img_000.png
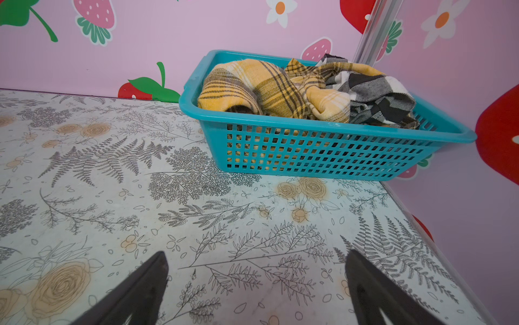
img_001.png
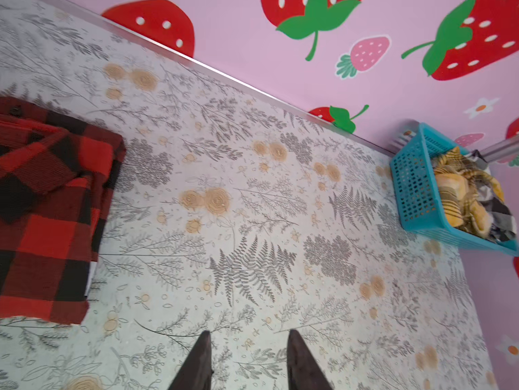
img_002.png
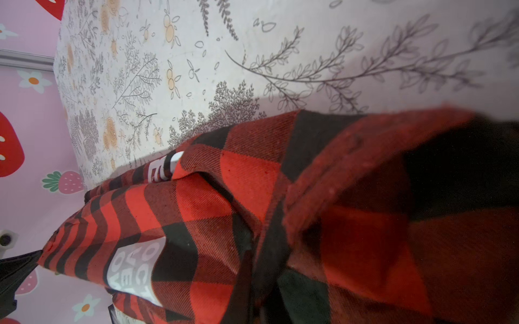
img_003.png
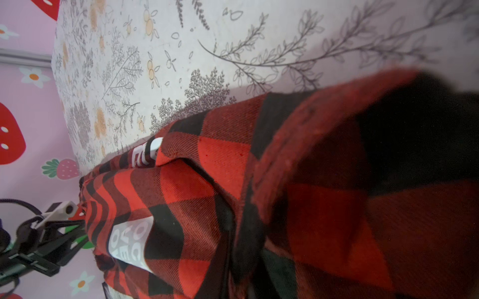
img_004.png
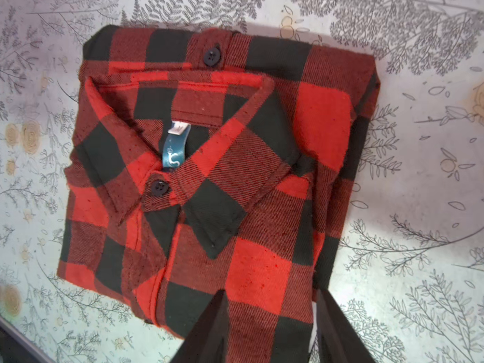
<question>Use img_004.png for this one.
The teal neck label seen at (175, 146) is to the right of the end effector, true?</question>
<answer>no</answer>
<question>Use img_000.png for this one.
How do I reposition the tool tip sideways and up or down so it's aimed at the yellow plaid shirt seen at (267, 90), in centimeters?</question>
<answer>1.7 cm to the right and 5.4 cm up</answer>
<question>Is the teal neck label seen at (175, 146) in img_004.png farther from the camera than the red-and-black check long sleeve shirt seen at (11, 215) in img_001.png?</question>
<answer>no</answer>
